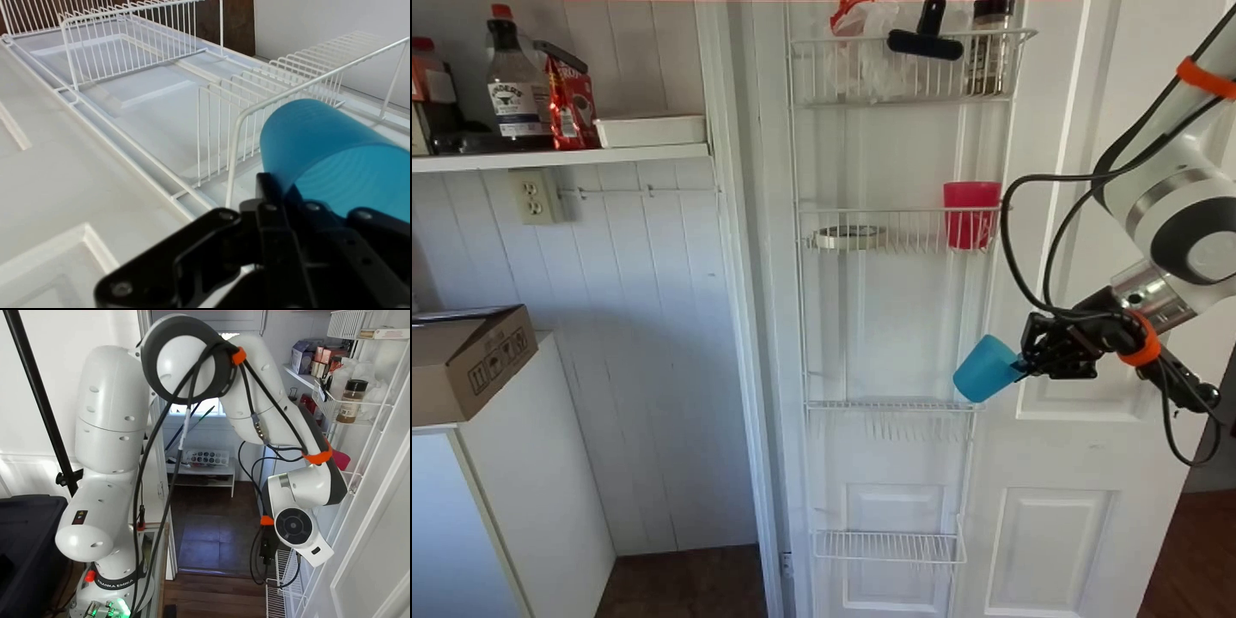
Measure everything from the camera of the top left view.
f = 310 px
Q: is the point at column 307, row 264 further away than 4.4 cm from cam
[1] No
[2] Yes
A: 2
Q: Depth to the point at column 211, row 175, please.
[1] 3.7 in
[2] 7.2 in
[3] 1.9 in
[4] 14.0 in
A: 4
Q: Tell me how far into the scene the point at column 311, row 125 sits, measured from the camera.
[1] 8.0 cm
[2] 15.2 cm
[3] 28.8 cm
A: 2
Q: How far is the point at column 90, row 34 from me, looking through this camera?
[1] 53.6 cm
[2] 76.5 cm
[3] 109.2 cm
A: 2
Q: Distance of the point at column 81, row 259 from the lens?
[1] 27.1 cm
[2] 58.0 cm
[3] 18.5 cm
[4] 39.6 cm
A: 1
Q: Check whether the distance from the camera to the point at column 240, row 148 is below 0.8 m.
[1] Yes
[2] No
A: 1
